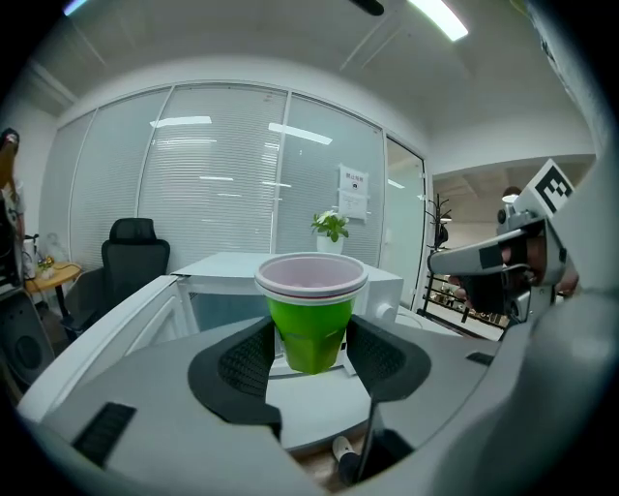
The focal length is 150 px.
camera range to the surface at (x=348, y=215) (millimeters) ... 1318
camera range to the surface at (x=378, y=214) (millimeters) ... 1447
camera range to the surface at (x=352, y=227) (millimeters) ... 1350
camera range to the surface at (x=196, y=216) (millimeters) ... 909
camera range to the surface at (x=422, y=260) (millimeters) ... 1819
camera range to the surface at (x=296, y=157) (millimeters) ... 1106
